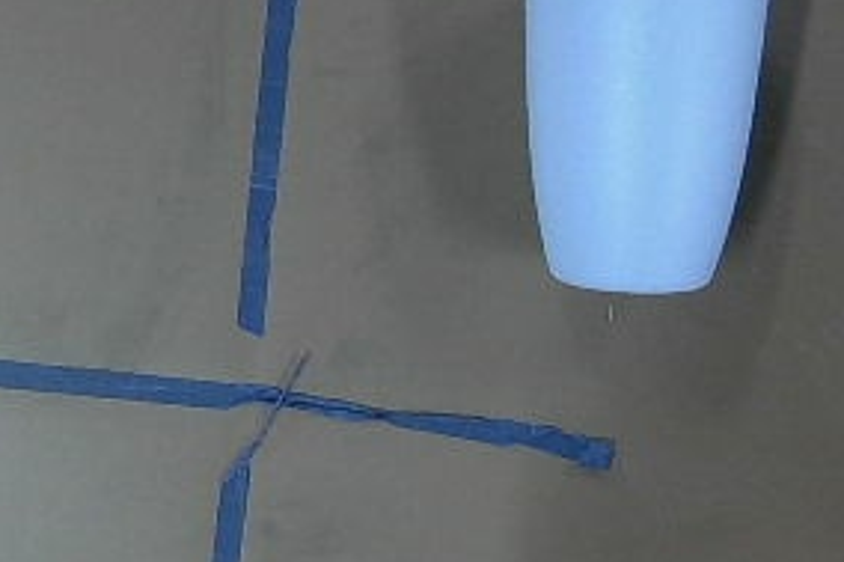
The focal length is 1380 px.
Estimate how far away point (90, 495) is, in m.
0.50
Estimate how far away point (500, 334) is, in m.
0.50
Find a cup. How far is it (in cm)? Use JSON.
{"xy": [643, 37], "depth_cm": 42.2}
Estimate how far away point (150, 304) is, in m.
0.50
